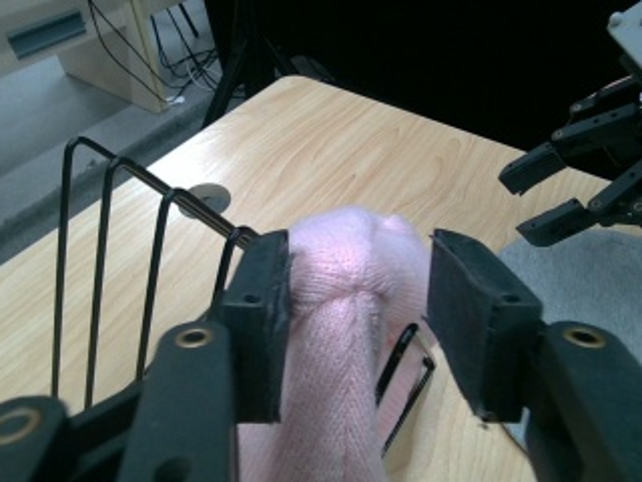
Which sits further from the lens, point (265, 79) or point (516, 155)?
point (265, 79)
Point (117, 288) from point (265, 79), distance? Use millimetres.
1246
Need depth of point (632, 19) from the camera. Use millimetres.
219
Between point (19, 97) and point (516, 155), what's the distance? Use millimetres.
1830
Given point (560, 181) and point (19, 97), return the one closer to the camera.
point (560, 181)
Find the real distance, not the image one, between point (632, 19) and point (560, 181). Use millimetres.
236
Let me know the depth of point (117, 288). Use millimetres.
341
